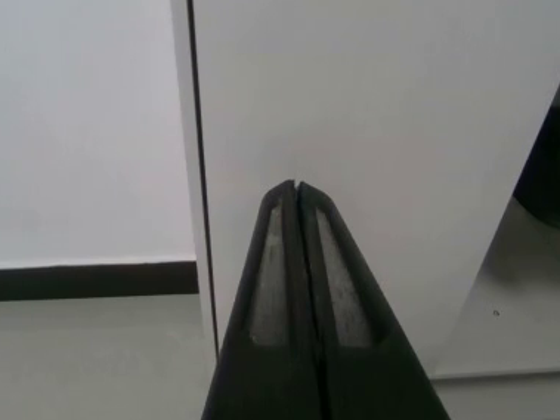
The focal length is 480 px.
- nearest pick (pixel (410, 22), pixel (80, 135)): Pixel (410, 22)
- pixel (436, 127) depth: 328 millimetres
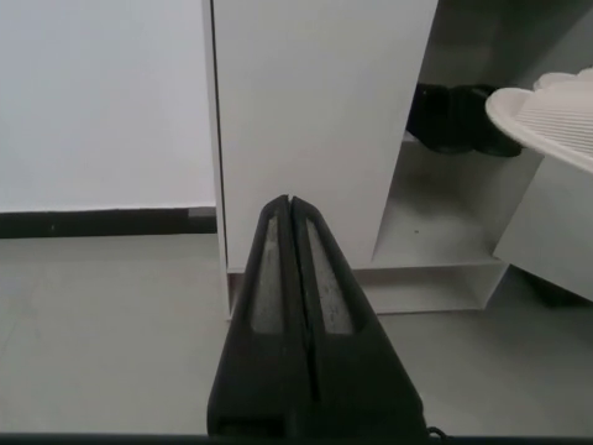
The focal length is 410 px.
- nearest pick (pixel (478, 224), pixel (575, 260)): Pixel (575, 260)
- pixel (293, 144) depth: 526 millimetres
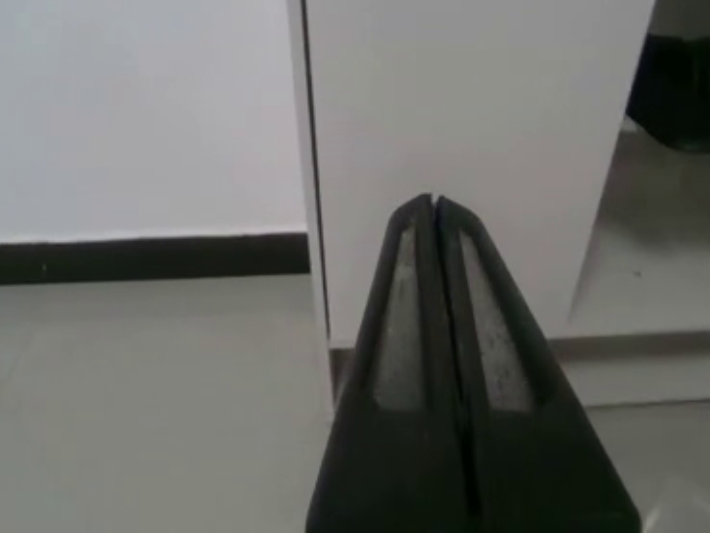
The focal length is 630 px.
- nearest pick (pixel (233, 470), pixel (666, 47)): Pixel (666, 47)
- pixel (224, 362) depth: 809 millimetres
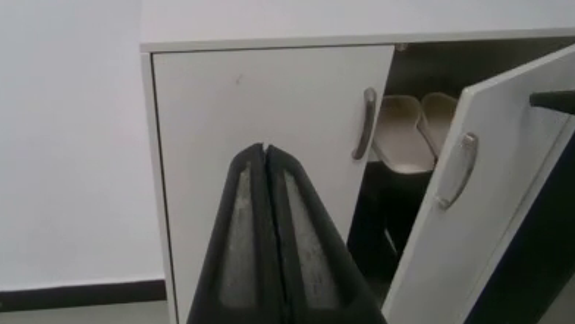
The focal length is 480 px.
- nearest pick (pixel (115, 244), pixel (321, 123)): Pixel (321, 123)
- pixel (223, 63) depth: 455 millimetres
